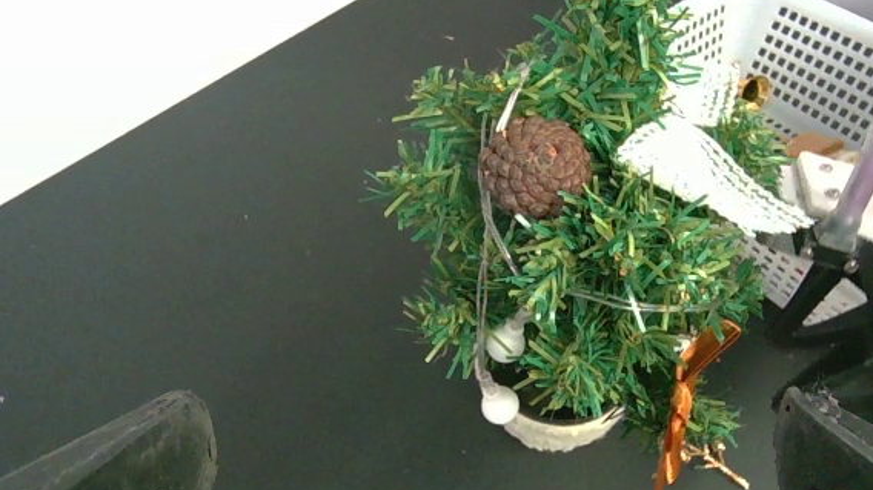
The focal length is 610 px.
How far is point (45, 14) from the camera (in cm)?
49.2
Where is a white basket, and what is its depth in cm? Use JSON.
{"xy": [821, 54], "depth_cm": 54.7}
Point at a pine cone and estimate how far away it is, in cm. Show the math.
Pixel: (538, 160)
Opposite edges: (497, 203), (571, 130)
Apparent size = √((571 − 497)² + (203 − 130)²) = 104 px
Physical size ≈ 3.7 cm
Distance = focal length × physical size / apparent size = 610 × 3.7 / 104 = 21.7 cm
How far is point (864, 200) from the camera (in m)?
0.227
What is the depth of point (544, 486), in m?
0.384
